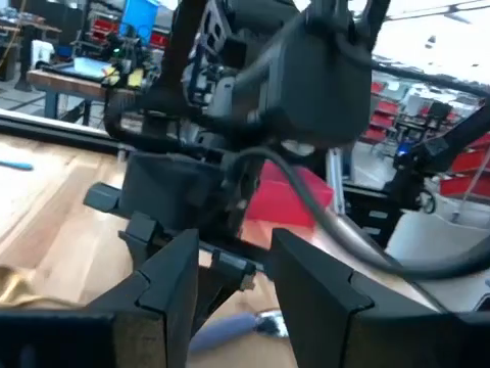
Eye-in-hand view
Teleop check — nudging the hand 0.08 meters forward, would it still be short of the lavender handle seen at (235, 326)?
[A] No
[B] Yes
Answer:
B
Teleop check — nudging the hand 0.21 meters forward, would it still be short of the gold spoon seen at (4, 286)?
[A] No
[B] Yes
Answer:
A
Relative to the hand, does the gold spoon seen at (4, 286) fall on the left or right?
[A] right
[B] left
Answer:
B
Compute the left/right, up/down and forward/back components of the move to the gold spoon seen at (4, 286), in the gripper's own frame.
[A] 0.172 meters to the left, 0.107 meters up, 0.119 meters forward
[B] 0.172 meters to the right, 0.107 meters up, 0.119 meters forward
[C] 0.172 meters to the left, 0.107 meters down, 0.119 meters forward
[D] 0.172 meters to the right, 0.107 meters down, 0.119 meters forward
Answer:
C
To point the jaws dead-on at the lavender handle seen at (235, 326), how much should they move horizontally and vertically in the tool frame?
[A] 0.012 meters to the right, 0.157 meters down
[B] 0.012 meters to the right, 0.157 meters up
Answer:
A
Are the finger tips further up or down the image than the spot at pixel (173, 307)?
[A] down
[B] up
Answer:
B
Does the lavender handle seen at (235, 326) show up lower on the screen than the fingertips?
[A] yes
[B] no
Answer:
A
